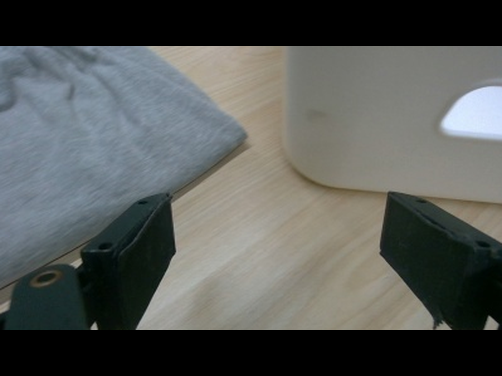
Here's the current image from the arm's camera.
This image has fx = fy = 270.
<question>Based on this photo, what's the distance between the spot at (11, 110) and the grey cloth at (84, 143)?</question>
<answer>6.0 centimeters</answer>
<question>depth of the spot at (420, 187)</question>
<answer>14.8 centimeters</answer>
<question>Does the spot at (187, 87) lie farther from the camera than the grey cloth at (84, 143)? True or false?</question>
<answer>true</answer>
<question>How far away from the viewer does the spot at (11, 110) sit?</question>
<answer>17.2 centimeters</answer>
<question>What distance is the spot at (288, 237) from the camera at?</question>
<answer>13.7 centimeters</answer>
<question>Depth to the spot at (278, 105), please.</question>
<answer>19.5 centimeters</answer>
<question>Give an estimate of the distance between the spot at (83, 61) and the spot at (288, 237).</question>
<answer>19.6 centimeters</answer>
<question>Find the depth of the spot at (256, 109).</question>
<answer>19.3 centimeters</answer>
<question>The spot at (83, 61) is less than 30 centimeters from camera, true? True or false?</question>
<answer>true</answer>
